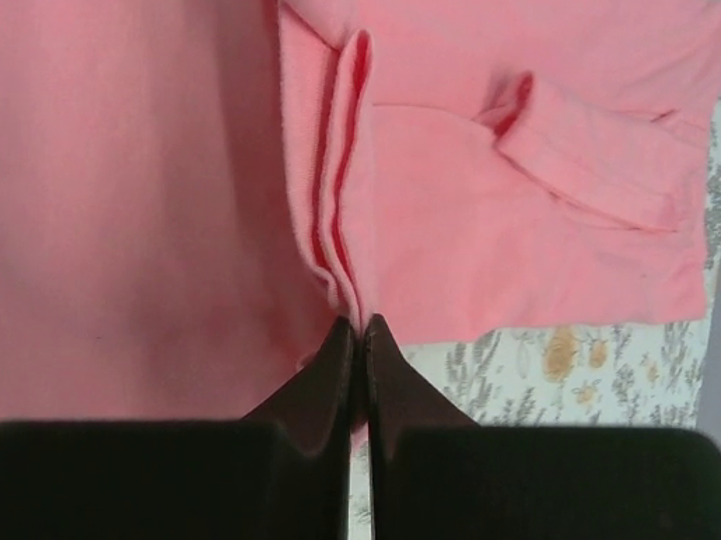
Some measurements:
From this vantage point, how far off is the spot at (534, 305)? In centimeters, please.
28.9 centimetres
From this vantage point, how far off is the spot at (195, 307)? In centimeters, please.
17.6 centimetres
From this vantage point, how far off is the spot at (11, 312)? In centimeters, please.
15.7 centimetres
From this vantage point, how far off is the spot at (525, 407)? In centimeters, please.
31.8 centimetres
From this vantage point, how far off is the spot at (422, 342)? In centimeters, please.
24.9 centimetres
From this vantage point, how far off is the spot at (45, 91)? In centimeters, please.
15.3 centimetres
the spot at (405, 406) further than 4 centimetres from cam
yes
